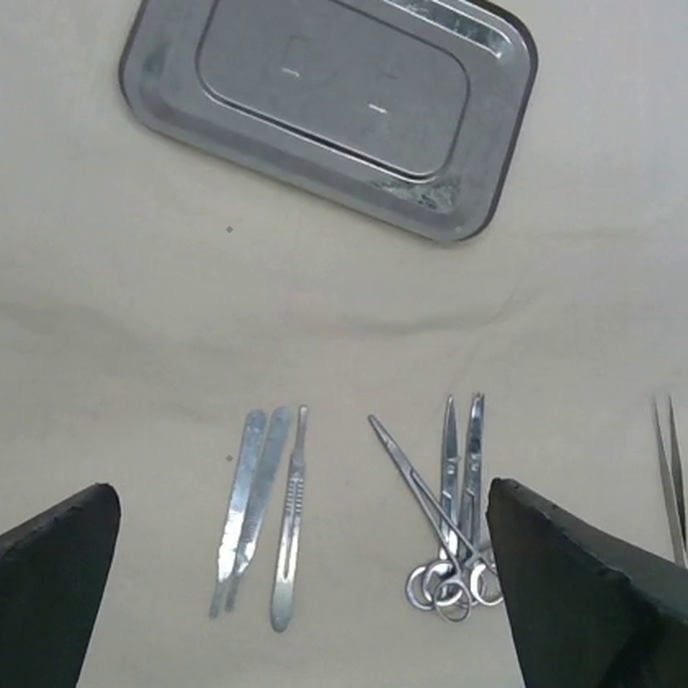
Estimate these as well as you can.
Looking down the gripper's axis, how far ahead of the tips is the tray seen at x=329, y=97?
The tray seen at x=329, y=97: 31.9 centimeters.
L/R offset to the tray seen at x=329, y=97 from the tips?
Roughly 0.4 centimeters to the right.
